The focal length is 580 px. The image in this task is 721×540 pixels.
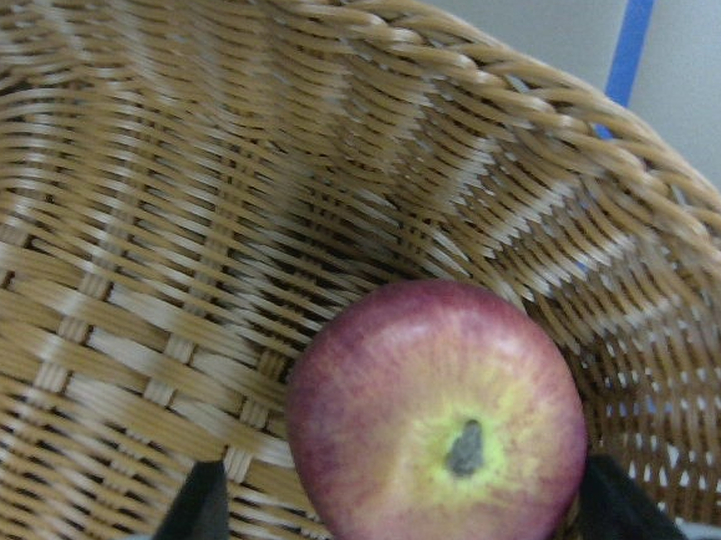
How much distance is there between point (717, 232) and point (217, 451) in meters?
0.159

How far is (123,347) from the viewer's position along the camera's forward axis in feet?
0.626

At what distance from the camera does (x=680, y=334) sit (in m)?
0.165

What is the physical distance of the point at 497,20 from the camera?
0.219 m

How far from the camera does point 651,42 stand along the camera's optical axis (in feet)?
0.725

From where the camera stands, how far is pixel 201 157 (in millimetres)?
196

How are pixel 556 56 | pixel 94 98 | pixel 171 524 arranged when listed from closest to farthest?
pixel 171 524 → pixel 94 98 → pixel 556 56

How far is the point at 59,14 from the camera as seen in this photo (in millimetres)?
171

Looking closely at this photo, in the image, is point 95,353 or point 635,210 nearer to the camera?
point 635,210

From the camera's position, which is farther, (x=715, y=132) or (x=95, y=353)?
(x=715, y=132)

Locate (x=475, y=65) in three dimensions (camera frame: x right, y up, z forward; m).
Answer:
(0.029, 0.051, 0.144)

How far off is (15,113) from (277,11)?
0.345 ft

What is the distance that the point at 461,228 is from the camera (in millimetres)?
194

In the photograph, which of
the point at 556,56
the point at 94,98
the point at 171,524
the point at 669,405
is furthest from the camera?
the point at 556,56

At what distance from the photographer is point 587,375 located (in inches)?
7.77

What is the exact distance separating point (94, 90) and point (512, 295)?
159 millimetres

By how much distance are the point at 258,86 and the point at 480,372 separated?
0.108 metres

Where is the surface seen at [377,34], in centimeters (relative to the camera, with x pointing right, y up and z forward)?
(0.4, 5.8, 14.3)

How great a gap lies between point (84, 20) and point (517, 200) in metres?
0.141

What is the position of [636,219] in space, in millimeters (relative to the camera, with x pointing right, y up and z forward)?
(74, 13, 154)

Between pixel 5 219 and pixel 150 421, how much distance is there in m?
0.083

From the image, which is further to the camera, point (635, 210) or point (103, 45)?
point (103, 45)

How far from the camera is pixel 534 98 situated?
144 mm
